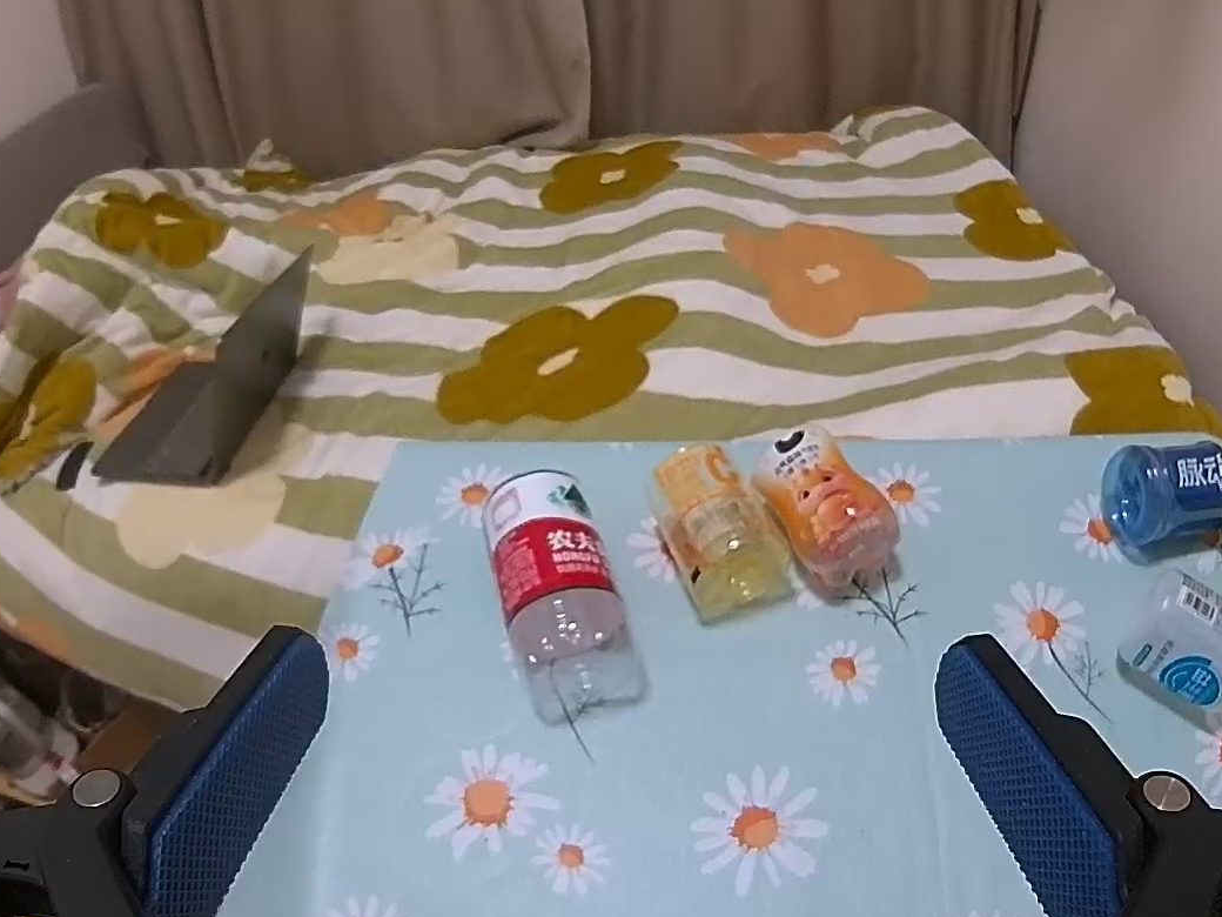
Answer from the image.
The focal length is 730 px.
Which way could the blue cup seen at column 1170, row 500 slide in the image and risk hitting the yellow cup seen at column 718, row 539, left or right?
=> left
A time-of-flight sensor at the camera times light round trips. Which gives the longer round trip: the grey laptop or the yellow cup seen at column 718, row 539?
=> the grey laptop
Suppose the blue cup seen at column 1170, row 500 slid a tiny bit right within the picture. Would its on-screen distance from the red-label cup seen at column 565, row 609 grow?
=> yes
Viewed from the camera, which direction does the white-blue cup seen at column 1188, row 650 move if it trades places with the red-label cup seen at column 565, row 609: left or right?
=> left
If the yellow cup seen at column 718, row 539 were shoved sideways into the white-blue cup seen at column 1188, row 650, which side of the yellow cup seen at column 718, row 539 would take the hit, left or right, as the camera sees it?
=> right
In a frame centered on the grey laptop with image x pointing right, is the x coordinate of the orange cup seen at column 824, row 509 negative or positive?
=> positive
